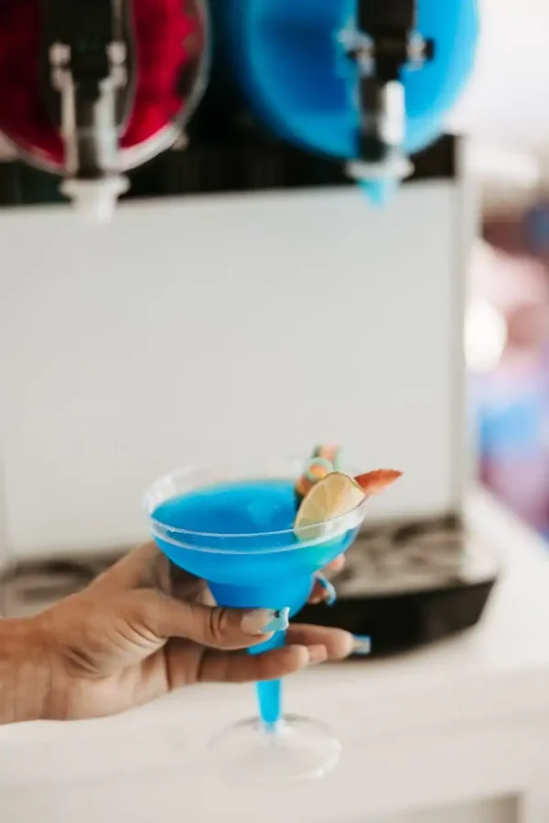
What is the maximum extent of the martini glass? 7 inches
